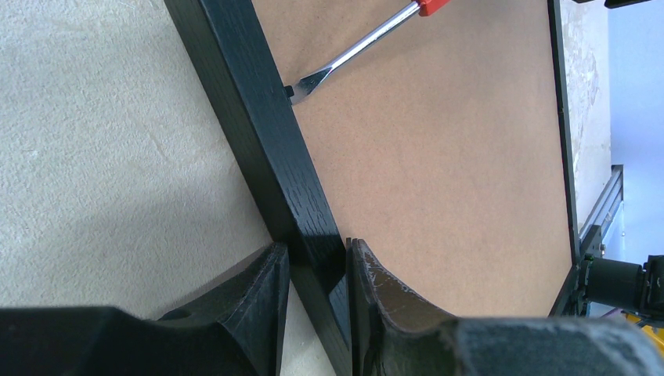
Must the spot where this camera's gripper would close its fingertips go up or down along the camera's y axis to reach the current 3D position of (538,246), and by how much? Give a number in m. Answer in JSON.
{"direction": "down", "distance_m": 0.029}

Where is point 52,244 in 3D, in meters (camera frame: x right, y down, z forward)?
(-0.088, 0.016, 0.103)

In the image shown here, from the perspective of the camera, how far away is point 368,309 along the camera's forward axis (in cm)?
7.5

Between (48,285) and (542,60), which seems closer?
(48,285)

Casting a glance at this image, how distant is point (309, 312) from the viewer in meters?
0.163

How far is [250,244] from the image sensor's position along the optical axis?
14.6 cm

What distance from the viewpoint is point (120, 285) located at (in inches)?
4.54

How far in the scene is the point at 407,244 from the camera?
19.6 centimetres

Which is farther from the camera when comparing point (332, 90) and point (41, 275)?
point (332, 90)

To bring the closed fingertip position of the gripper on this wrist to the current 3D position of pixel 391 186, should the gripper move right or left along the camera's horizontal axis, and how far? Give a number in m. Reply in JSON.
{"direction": "right", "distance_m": 0.038}

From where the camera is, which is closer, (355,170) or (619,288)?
(355,170)

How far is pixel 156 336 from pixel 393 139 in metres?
0.159

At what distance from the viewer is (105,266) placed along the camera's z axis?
0.112 meters

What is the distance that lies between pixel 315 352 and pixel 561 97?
13.49 inches

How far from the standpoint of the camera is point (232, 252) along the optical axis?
0.141m

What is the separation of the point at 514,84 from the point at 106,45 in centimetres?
28.1

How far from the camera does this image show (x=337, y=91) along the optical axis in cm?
15.6

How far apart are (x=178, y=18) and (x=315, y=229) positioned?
92mm

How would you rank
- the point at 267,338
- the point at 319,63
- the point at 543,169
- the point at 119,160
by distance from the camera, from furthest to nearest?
the point at 543,169 → the point at 319,63 → the point at 119,160 → the point at 267,338

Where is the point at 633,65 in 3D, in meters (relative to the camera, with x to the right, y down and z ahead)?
(0.488, -0.207, 0.548)

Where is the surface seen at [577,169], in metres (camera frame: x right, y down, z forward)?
(0.338, -0.031, 0.468)

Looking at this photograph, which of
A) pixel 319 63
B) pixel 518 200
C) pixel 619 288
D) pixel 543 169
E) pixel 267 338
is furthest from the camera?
pixel 619 288

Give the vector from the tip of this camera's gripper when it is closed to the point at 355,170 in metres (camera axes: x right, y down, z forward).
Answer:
(0.017, -0.035, 0.018)

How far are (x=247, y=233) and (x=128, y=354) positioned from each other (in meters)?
0.111

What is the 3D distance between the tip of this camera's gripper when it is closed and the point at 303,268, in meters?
0.011

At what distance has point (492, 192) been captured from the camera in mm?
259

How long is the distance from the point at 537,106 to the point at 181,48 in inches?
12.09
